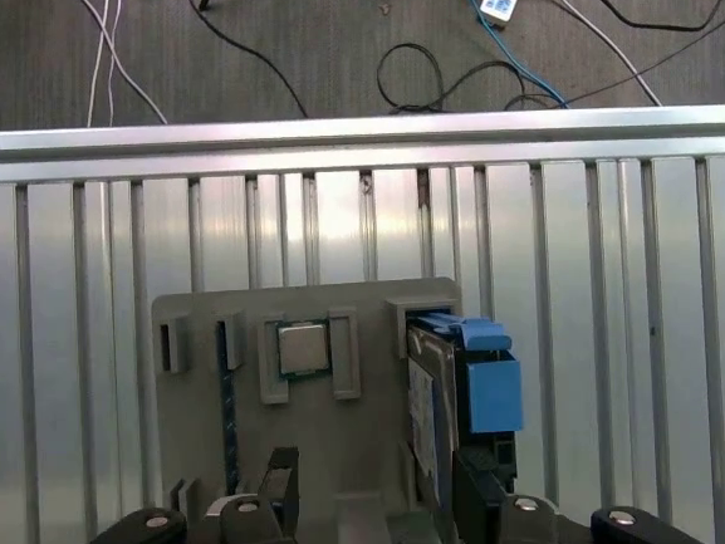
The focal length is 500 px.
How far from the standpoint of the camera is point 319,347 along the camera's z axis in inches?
12.90

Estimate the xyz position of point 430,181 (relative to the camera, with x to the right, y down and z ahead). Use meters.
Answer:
(0.047, -0.063, 0.352)

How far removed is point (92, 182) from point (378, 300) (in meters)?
0.215

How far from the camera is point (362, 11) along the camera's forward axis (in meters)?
1.210

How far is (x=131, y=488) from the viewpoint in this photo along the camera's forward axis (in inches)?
13.17

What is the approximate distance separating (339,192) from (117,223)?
6.14 inches

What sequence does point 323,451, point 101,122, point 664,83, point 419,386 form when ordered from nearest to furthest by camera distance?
point 419,386 → point 323,451 → point 101,122 → point 664,83

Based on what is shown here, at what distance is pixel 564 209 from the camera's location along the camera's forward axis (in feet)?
1.172

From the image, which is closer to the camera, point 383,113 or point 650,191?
point 650,191

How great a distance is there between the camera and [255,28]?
1.197 m

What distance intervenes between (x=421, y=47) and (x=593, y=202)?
3.246 ft

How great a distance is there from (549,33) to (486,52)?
0.541 ft

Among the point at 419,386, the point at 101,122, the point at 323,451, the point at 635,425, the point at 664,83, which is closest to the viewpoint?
the point at 419,386

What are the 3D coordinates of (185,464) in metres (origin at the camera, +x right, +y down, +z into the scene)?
(-0.119, 0.129, 0.328)

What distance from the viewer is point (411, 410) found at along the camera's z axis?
309mm

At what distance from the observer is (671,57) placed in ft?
4.147

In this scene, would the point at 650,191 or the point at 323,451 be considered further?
the point at 650,191

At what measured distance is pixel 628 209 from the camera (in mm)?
359

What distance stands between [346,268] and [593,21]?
48.83 inches

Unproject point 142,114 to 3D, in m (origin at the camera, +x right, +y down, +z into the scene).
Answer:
(-0.530, -0.379, 1.181)

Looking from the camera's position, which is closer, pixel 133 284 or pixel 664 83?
pixel 133 284

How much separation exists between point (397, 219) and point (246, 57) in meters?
1.019

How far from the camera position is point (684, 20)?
4.165 feet
